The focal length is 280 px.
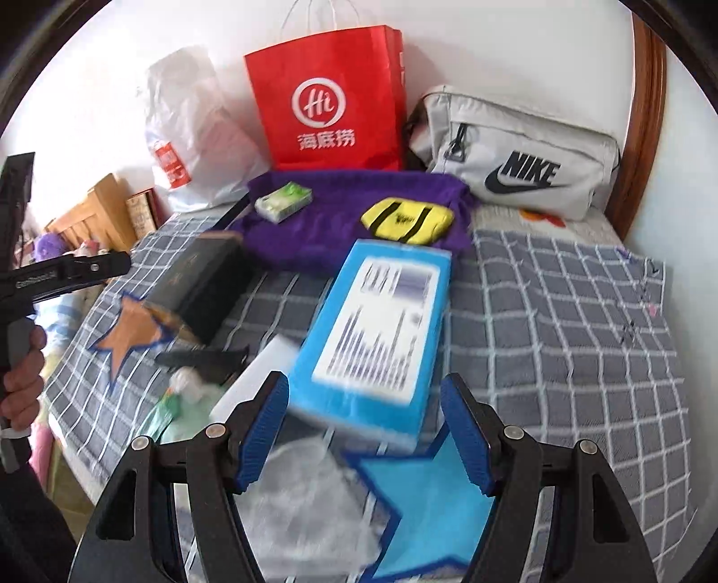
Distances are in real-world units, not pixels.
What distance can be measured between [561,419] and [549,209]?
12.86 inches

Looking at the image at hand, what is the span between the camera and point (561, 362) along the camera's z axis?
0.667ft

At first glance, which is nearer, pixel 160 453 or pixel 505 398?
pixel 160 453

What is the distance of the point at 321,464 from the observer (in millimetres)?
182

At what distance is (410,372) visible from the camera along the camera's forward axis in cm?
16.7

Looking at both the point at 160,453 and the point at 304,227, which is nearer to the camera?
the point at 160,453

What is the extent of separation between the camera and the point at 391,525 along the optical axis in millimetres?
148

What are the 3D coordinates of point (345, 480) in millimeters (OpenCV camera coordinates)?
(-14, 128, 172)

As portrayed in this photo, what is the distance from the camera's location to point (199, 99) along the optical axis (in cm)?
28.6

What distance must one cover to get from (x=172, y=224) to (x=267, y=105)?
30.1 centimetres

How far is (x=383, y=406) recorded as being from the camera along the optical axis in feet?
0.513

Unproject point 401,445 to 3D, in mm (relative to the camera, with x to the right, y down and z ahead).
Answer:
(26, 97, 173)

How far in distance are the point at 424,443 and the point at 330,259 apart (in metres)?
0.193

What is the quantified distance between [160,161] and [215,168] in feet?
0.416

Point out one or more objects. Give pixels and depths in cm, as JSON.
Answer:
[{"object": "blue tissue pack", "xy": [377, 332], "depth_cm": 18.7}]

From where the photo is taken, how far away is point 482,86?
0.340m

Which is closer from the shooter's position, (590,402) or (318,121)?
(590,402)

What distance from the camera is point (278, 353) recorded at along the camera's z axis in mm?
192
